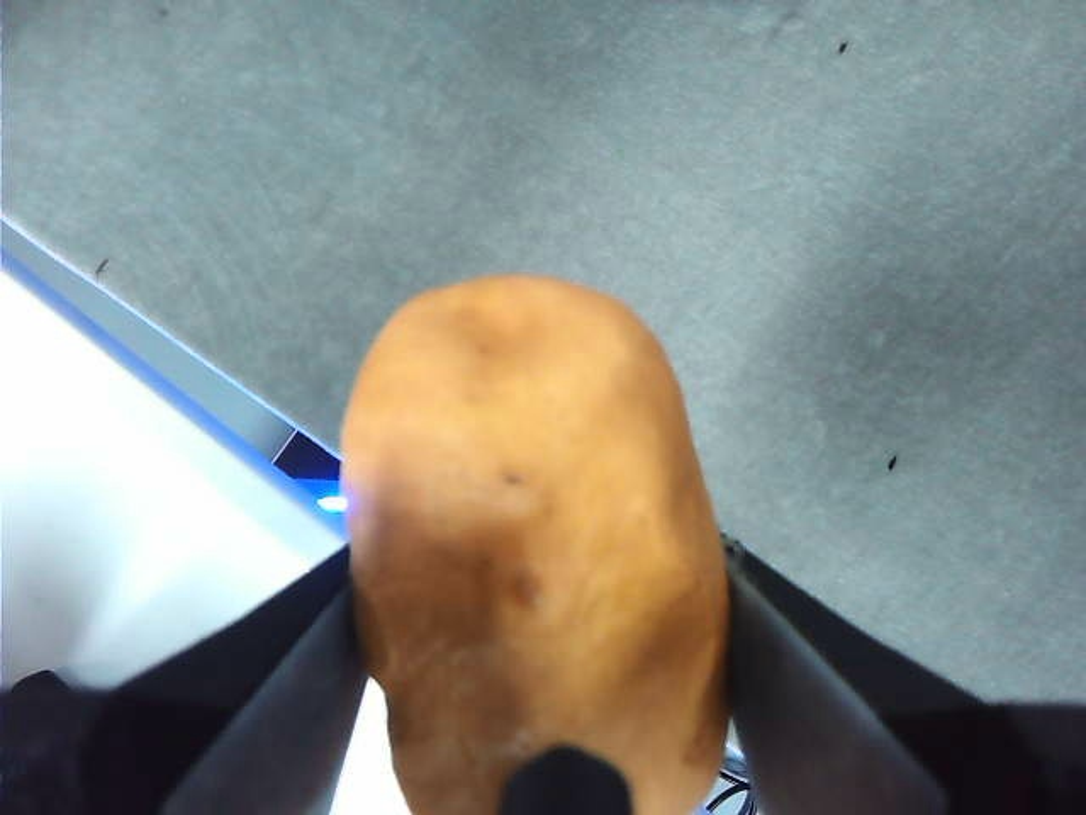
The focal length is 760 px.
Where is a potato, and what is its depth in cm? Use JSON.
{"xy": [528, 544], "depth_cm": 8.8}
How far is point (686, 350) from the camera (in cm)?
31.2
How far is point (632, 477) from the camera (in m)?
0.10
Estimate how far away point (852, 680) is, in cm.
8.6
